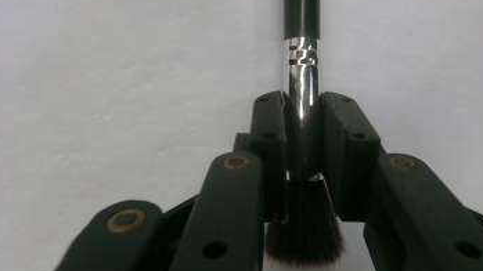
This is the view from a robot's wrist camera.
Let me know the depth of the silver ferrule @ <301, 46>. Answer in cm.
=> approximately 9.1cm
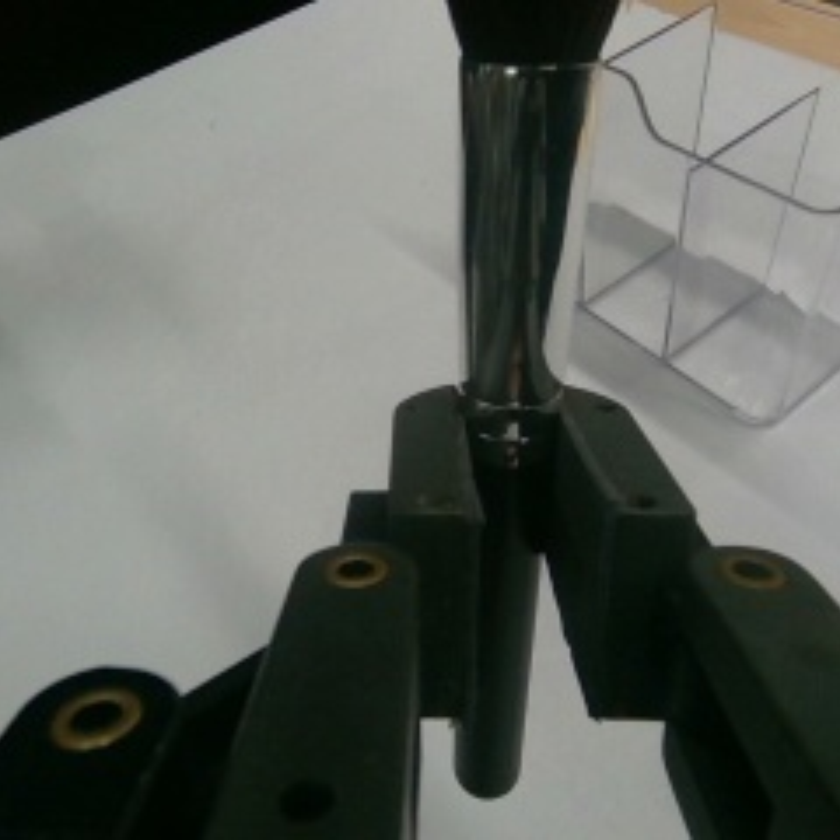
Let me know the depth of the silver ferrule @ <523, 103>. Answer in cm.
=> approximately 7.4cm
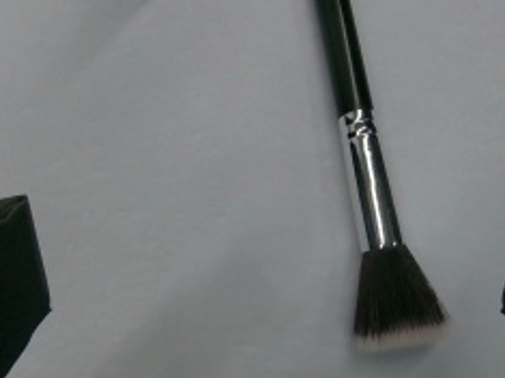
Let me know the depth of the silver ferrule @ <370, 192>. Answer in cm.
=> approximately 15.4cm
